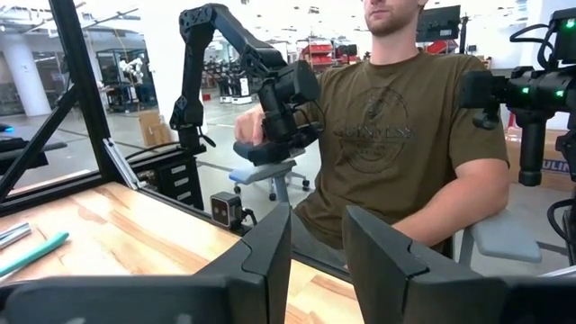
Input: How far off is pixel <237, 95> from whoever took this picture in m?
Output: Approximately 4.67 m.
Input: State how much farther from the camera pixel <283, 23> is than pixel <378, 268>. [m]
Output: Approximately 4.14 m.
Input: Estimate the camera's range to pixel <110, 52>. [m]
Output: Approximately 4.09 m.
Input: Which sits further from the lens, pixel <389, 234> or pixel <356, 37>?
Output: Pixel <356, 37>.
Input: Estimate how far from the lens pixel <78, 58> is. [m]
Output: Approximately 0.66 m.
